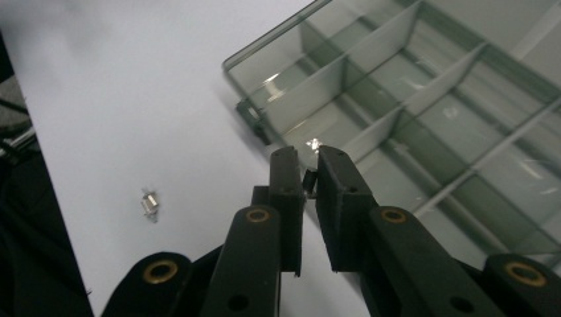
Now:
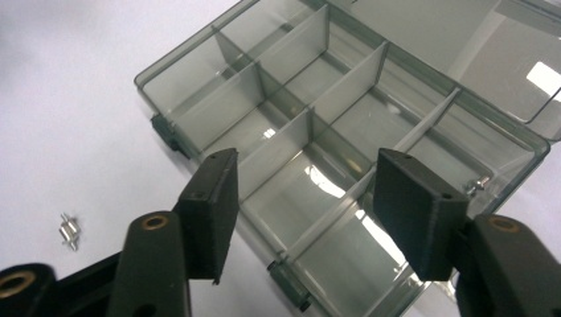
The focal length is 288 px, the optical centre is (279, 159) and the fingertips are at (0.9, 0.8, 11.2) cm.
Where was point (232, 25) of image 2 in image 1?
[316, 14]
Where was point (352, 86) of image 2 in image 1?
[439, 87]
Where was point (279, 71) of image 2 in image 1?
[364, 66]
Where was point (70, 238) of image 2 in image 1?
[150, 211]
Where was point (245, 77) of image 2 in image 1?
[333, 69]
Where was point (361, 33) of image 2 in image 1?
[453, 33]
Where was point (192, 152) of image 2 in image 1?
[274, 139]
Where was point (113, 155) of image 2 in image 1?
[188, 134]
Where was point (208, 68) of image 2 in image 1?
[285, 55]
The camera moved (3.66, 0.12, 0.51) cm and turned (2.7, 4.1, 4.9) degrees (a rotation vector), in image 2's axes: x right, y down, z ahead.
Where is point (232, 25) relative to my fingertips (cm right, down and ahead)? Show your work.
In image 1: (316, 14)
Lens distortion: small
Corrected for the turn = (316, 14) rotated by (-2.7, -4.1, -4.9) degrees = (283, 30)
Parallax in x = 283 − 232 = 51 px
Pixels from centre = 283 − 279 = 4 px
Depth = (focal length × move right − pixels from centre × move ahead) ÷ parallax = (288 × 3.66 − 4 × 0.51) ÷ 51 = (1054.08 − 2.04) ÷ 51 = 1052.04 ÷ 51 = 20.6 cm
Right of the camera = (x − centre x) × depth ÷ focal length = (232 − 279) × 20.6 ÷ 288 = -3.4 cm
Down from the camera = (y − centre y) × depth ÷ focal length = (25 − 159) × 20.6 ÷ 288 = -9.6 cm
Offset = (right, down, depth) − fingertips = (-3.4, -9.6, 20.6) − (0.9, 0.8, 11.2) = (-4.3, -10.4, 9.4) cm
If I closed now, would that point be between the fingertips? no
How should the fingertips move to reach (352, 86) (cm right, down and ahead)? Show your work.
In image 1: (439, 87)
Lens distortion: small
Corrected for the turn = (439, 87) rotated by (-2.7, -4.1, -4.9) degrees = (406, 92)
Parallax in x = 406 − 352 = 54 px
Pixels from centre = 406 − 279 = 127 px
Depth = (focal length × move right − pixels from centre × move ahead) ÷ parallax = (288 × 3.66 − 127 × 0.51) ÷ 54 = (1054.08 − 64.77) ÷ 54 = 989.31 ÷ 54 = 18.3 cm
Right of the camera = (x − centre x) × depth ÷ focal length = (352 − 279) × 18.3 ÷ 288 = 4.6 cm
Down from the camera = (y − centre y) × depth ÷ focal length = (86 − 159) × 18.3 ÷ 288 = -4.6 cm
Offset = (right, down, depth) − fingertips = (4.6, -4.6, 18.3) − (0.9, 0.8, 11.2) = (3.7, -5.4, 7.1) cm
If I closed now, would that point be between the fingertips? no
